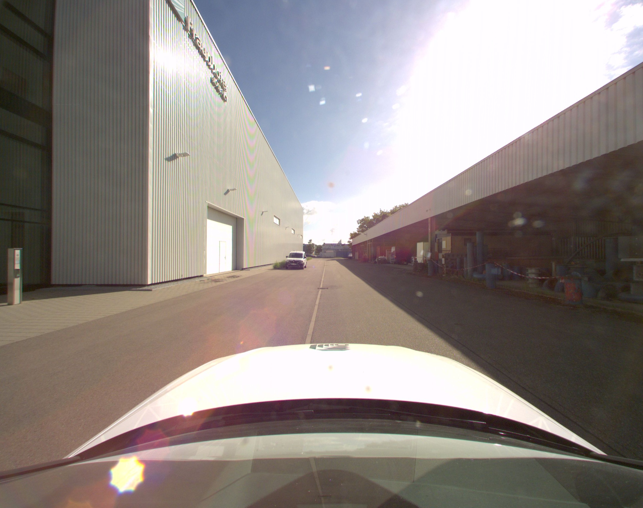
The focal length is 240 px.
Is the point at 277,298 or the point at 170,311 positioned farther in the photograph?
the point at 277,298

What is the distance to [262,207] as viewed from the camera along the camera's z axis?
26302 millimetres

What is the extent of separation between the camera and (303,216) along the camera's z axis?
69368 millimetres

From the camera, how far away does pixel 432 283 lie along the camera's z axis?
37.1 ft

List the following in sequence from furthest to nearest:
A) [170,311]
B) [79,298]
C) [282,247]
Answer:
[282,247], [79,298], [170,311]

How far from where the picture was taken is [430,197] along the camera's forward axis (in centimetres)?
1665

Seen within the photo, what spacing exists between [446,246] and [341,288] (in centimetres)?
1176

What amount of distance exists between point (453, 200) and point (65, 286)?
18649 millimetres

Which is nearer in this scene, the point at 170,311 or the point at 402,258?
the point at 170,311

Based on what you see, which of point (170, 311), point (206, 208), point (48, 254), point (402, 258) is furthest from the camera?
point (402, 258)

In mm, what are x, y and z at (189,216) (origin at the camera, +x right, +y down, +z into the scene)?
(-7046, -1811, 12383)

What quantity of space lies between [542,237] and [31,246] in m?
28.5

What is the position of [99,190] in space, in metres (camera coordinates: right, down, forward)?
(-9.04, -2.47, 9.62)

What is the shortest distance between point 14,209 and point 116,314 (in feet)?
29.9

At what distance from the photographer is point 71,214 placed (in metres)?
9.61

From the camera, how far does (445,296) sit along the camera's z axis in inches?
316

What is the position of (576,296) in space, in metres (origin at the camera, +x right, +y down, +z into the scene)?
(6.62, 1.14, 6.36)

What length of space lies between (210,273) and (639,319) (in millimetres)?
18108

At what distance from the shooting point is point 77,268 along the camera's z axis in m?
9.59

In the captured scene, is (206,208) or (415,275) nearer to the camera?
(206,208)

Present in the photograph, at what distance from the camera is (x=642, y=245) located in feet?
21.7

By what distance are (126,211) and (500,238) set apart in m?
22.4

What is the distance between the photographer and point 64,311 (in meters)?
5.81
